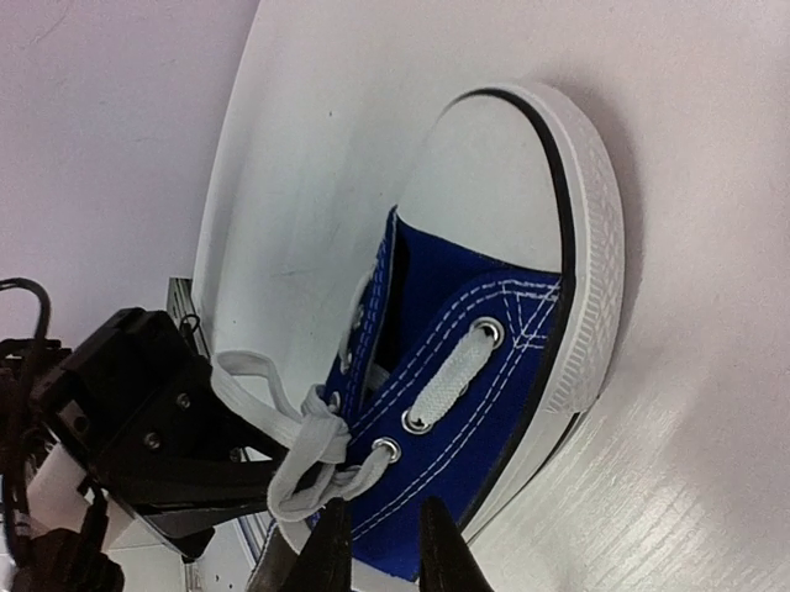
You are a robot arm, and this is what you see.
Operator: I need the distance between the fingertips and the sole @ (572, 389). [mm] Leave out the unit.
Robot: 59
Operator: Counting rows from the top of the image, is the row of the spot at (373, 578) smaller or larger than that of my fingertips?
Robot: larger
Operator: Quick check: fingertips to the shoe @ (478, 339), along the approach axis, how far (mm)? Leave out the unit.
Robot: 34
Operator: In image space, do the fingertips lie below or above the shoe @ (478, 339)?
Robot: below
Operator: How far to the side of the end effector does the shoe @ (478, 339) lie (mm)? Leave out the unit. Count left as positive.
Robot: -23
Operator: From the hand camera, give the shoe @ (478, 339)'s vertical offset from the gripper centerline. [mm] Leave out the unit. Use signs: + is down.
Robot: -27
